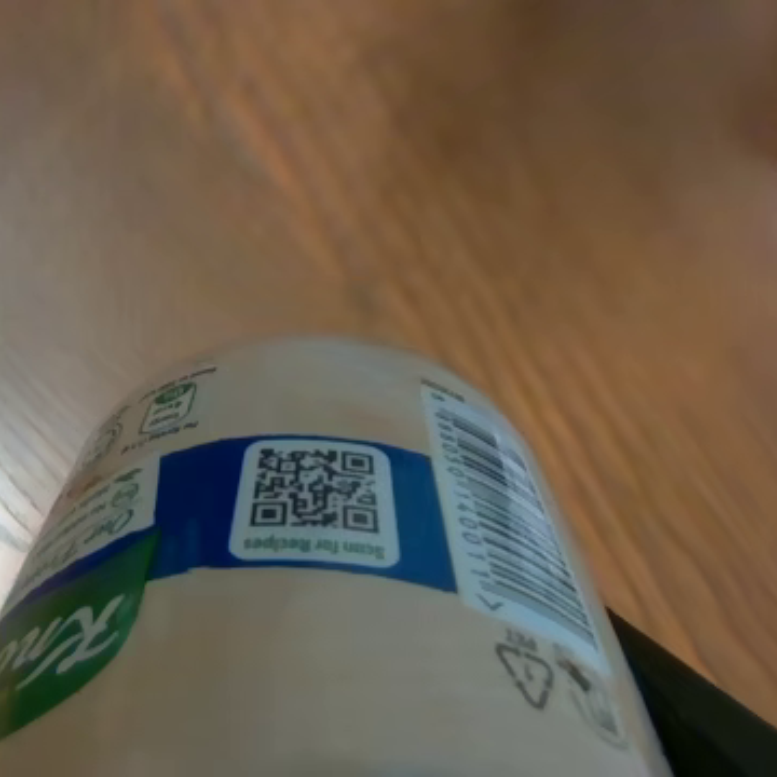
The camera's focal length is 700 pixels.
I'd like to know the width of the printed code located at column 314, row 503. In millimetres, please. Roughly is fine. around 15mm
